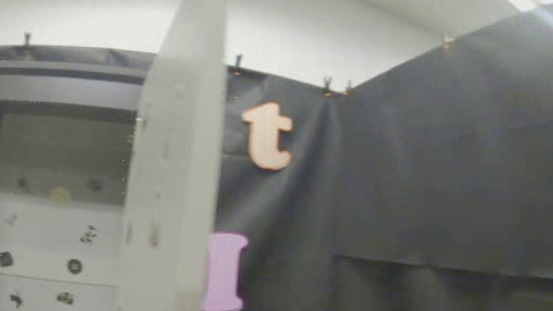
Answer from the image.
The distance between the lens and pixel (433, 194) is 0.93 m.
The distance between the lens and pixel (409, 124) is 1.08 m.
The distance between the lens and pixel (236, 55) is 1.47 m.
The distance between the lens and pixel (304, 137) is 1.40 m.
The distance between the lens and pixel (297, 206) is 1.33 m.
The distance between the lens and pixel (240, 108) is 1.36 m.
